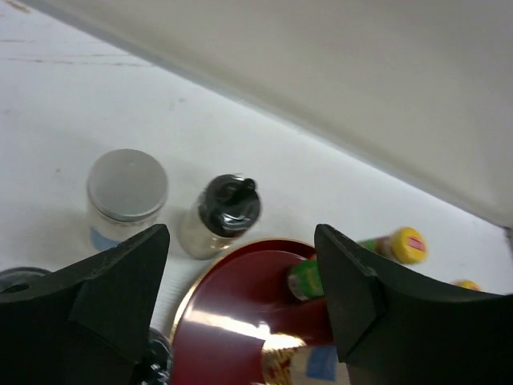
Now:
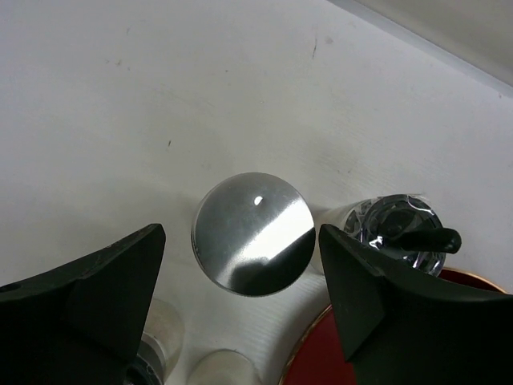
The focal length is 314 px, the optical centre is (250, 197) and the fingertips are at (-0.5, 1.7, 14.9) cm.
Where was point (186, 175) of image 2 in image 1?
[74, 193]
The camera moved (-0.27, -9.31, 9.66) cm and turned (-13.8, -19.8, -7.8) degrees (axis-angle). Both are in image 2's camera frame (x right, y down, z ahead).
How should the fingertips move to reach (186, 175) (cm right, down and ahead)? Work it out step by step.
In image 1: (74, 193)
Lens distortion: small
Without the rotation = (74, 193) rotated by (13.8, 19.8, 7.8) degrees = (201, 105)
Shift in y = 105 - 175 = -70 px
Pixels from centre = 105 - 197 = -92 px
Depth = (focal length * move down - pixels from centre * move ahead) / shift = (314 * (-9.31) - (-92) * 9.66) / (-70) = (-2923.34 - (-888.72)) / (-70) = -2034.62 / (-70) = 29.1 cm
Right of the camera = (x - centre x) * depth / focal length = (186 - 250) * 29.1 / 314 = -5.9 cm
Down from the camera = (y - centre y) * depth / focal length = (175 - 197) * 29.1 / 314 = -2.0 cm
From the fingertips = (right, down, depth) - fingertips = (-5.9, -2.0, 29.1) - (-0.5, 1.7, 14.9) = (-5.4, -3.7, 14.2) cm
Between the fingers? no
